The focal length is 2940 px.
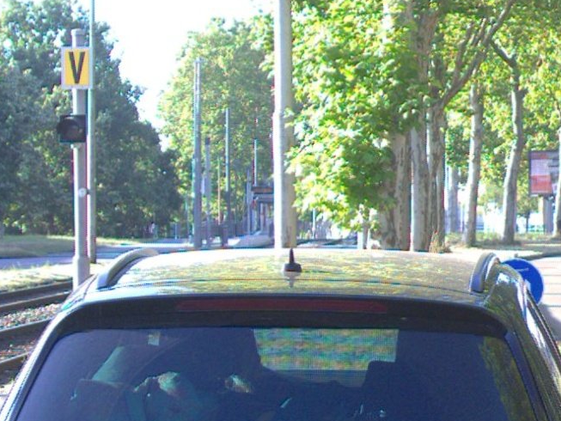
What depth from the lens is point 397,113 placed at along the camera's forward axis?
133 feet

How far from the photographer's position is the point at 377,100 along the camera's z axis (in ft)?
135

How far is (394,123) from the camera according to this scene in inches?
1599

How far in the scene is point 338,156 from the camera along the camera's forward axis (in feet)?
134
